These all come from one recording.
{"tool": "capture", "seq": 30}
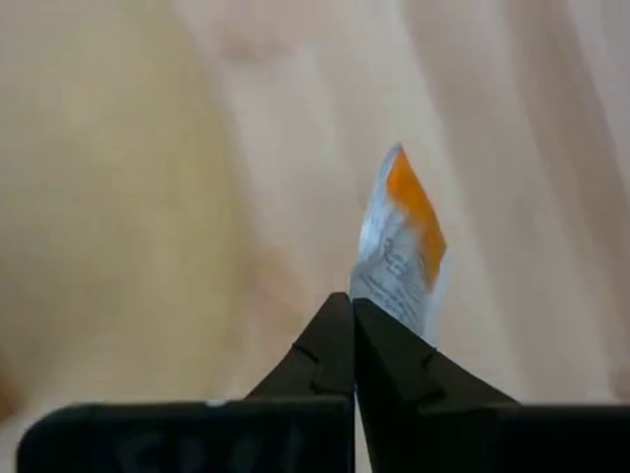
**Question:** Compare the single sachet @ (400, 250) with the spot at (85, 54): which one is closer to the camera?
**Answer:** The single sachet @ (400, 250).

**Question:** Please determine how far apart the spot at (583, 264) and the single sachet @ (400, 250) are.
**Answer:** 13.3cm.

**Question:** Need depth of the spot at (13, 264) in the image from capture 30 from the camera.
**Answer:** 21.1cm.

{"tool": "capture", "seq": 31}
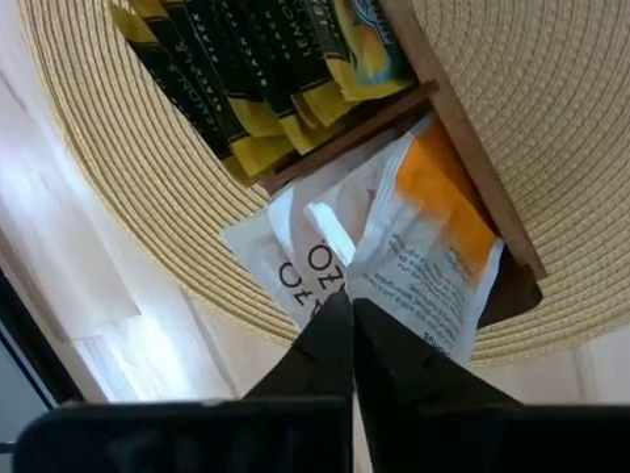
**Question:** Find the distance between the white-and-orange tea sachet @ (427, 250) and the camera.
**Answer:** 13.1cm.

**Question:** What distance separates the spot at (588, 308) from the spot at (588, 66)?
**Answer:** 11.3cm.

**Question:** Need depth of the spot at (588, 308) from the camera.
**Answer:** 20.7cm.

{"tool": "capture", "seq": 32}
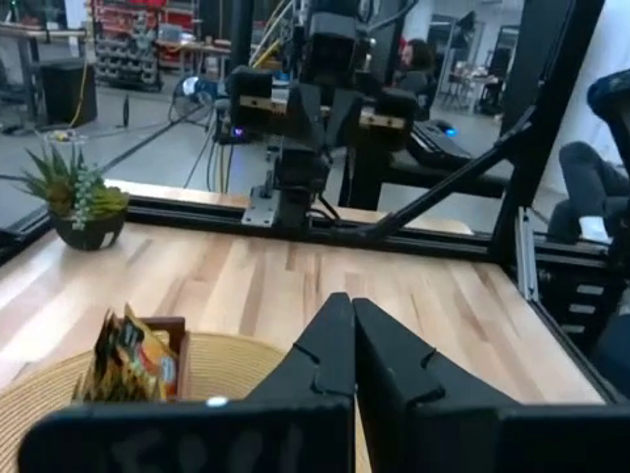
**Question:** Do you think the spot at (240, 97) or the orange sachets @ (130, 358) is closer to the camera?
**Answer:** The orange sachets @ (130, 358).

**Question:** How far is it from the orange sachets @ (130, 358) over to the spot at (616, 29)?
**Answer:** 417.9cm.

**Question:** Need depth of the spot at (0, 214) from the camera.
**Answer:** 253.2cm.

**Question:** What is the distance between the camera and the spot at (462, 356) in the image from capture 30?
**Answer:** 21.3cm.

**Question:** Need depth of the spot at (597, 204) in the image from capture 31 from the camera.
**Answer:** 18.8cm.

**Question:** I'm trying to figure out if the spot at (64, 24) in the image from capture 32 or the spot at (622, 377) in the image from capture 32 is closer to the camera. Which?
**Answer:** The spot at (622, 377) in the image from capture 32.

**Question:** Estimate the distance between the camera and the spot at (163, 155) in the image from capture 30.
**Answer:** 20.7cm.

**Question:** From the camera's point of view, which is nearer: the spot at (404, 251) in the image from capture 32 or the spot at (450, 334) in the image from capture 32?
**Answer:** The spot at (450, 334) in the image from capture 32.

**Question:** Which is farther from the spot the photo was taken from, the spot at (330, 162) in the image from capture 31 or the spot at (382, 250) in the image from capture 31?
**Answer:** The spot at (330, 162) in the image from capture 31.

